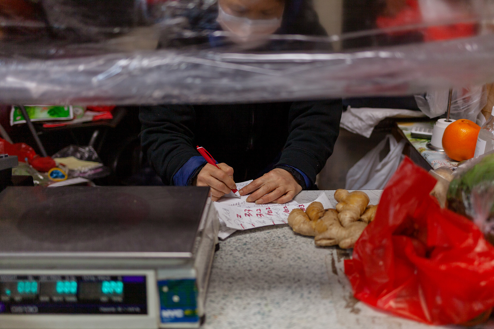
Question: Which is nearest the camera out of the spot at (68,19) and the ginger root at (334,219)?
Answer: Pretty sure it's the spot at (68,19).

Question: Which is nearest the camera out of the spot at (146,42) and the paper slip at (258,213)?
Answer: Pretty sure it's the spot at (146,42).

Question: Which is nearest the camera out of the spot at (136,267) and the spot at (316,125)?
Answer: Pretty sure it's the spot at (136,267).

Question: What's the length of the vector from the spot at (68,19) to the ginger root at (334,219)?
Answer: Approximately 0.482 metres.

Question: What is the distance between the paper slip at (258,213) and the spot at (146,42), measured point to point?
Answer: It's about 0.390 metres.

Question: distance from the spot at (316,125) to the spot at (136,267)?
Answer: ~0.725 metres

